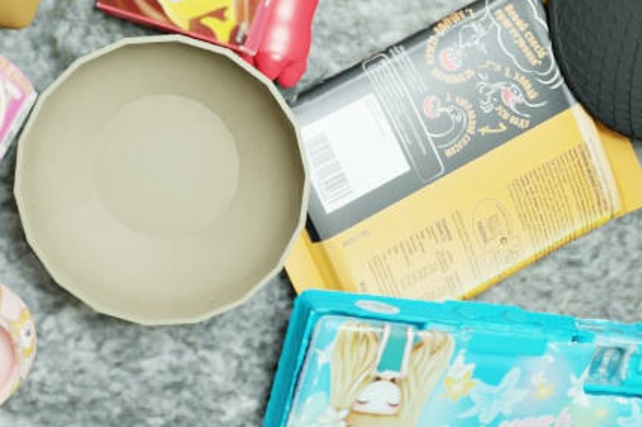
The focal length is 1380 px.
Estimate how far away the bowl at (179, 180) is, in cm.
73.0
